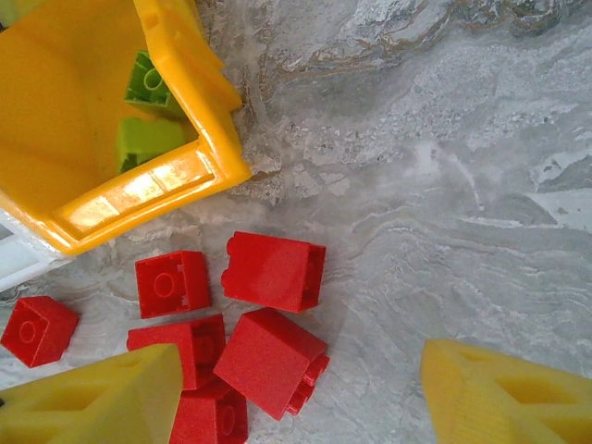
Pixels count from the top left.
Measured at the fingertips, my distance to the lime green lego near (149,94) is 189 millimeters.
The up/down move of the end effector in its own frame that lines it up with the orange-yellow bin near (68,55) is 71 millimeters up.
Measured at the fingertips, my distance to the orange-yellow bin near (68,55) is 264 millimeters.
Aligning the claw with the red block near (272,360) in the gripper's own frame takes 12 millimeters left and 52 millimeters down.
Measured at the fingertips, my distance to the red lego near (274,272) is 73 millimeters.
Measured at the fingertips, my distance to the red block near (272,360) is 73 millimeters.
